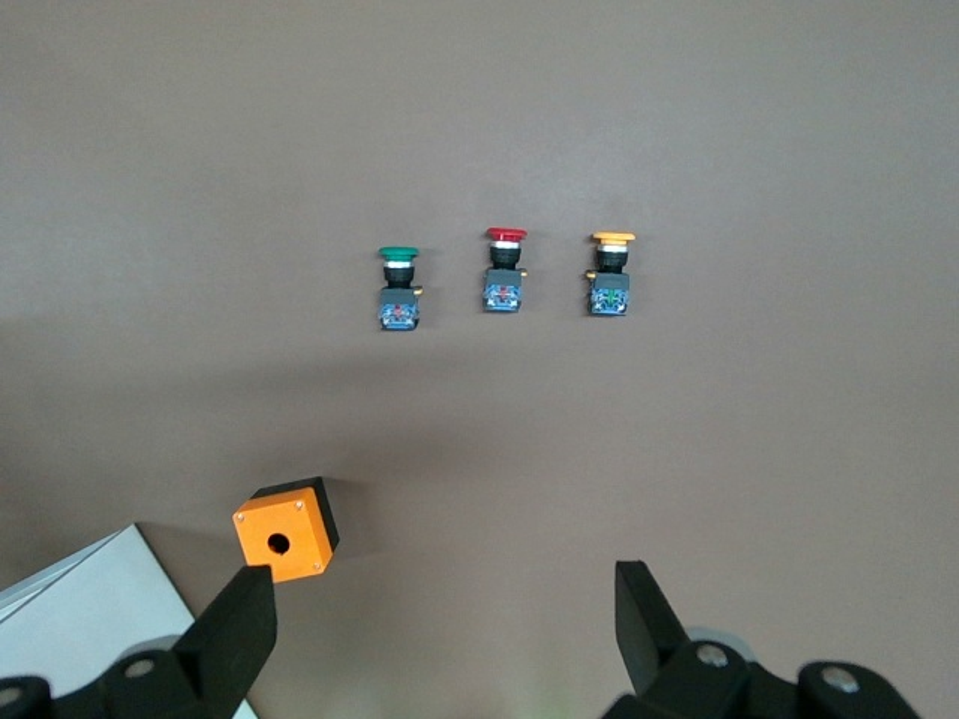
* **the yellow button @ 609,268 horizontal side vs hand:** right
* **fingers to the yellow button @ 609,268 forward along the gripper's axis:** 16 inches
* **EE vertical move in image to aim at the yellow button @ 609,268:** up
